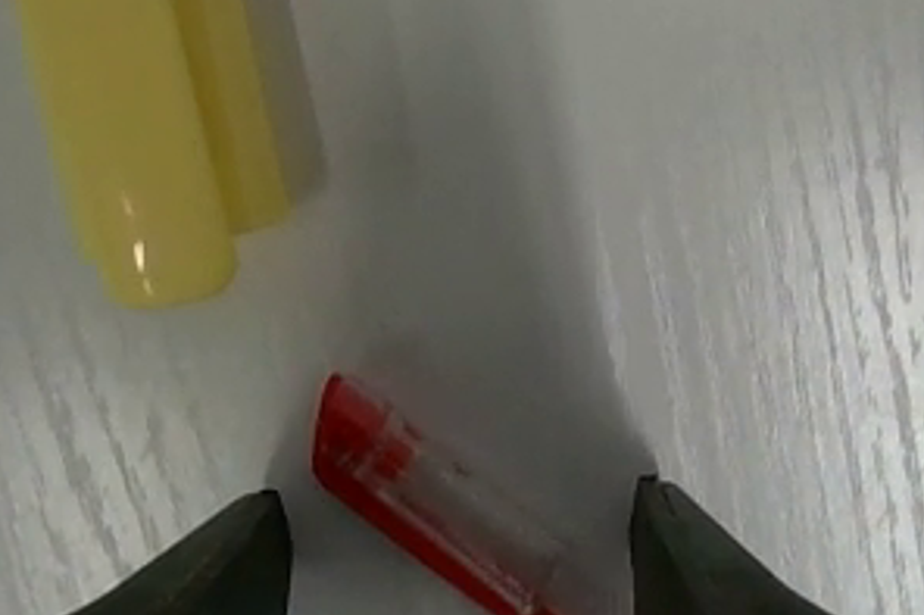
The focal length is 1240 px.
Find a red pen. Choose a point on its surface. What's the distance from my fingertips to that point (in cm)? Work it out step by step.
Where the fingertips would meet: pixel (458, 509), depth ≈ 14.9 cm
Red pen: pixel (382, 466), depth ≈ 14.7 cm
Forward = object depth - fingertip depth = 14.7 - 14.9 = -0.2 cm
Right of the fingertips ≈ -0.9 cm
Down from the fingertips ≈ -0.5 cm
Straight-line distance = √(forward² + right² + down²) = √((-0.2)² + (-0.9)² + (-0.5)²) = 1.0 cm
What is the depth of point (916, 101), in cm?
13.9
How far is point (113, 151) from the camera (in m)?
0.126
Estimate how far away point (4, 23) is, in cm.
13.8
